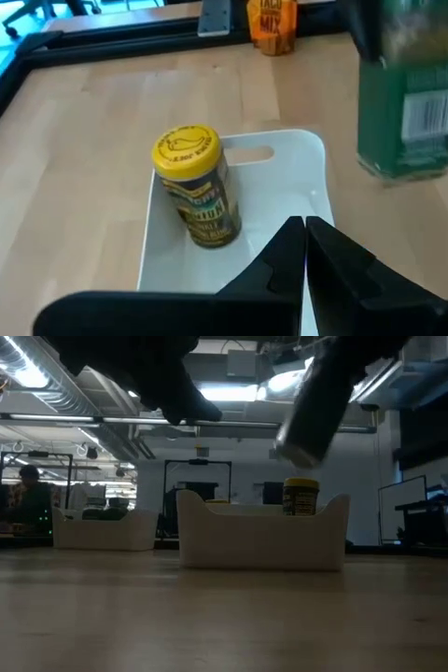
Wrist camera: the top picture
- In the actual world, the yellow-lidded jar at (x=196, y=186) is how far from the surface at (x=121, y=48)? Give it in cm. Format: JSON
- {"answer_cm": 39.7}
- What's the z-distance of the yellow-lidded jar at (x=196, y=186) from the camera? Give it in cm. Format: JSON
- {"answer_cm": 23.2}
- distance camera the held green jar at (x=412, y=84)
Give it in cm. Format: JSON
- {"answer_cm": 15.6}
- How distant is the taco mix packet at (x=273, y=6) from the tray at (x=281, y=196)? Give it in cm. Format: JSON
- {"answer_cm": 27.7}
